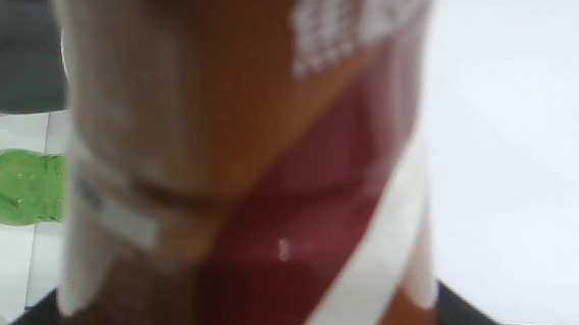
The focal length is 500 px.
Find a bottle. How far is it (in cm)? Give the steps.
Pixel: (18, 183)
Edges: (14, 225), (17, 149)
Apparent span = √((17 - 14)² + (225 - 149)²) = 76 px
Physical span ≈ 5.9 cm
Distance = focal length × physical span / apparent span = 500 × 5.9 / 76 = 38.8 cm
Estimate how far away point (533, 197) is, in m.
0.524
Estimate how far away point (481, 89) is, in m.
0.519
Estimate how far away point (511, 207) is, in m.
0.528
